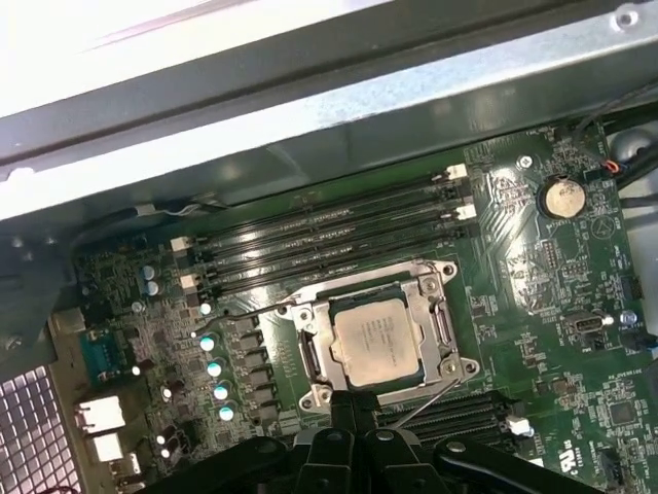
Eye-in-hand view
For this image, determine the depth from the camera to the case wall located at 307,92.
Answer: 3.0 inches.
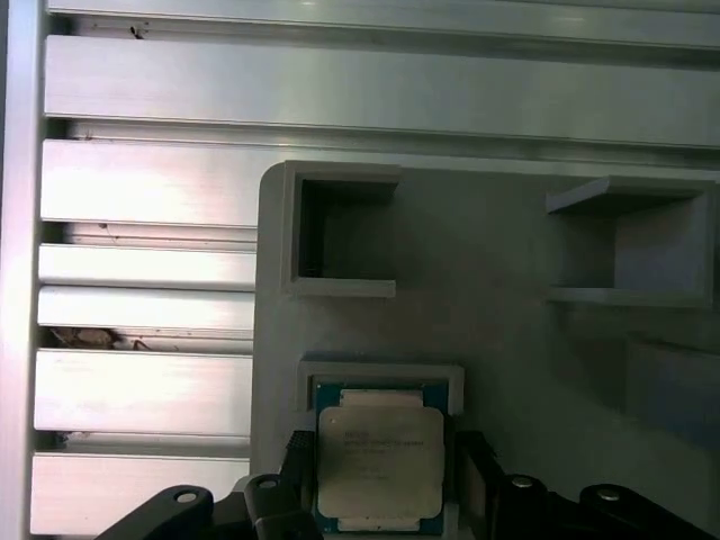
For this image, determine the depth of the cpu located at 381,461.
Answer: 5.9 inches.
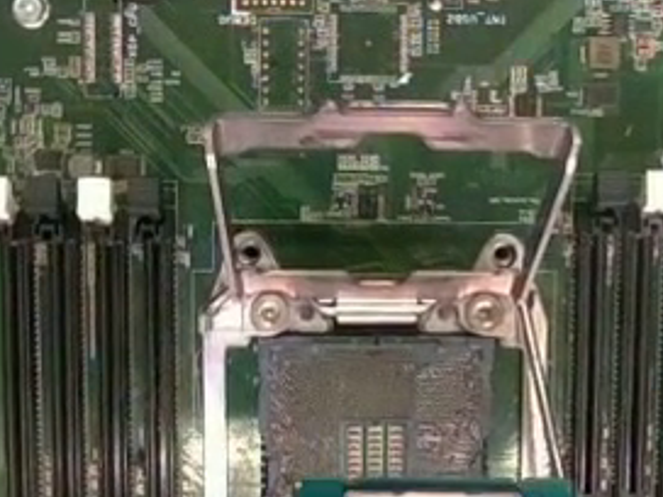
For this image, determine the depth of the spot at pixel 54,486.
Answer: 8.5 inches.
